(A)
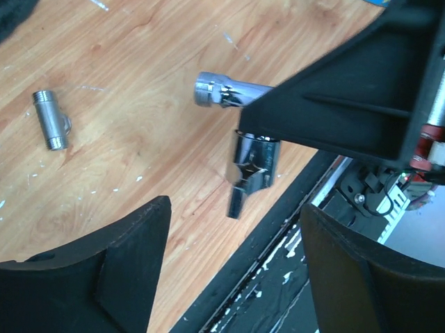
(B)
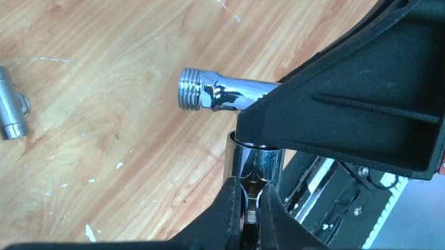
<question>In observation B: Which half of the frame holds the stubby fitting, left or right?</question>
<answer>left</answer>
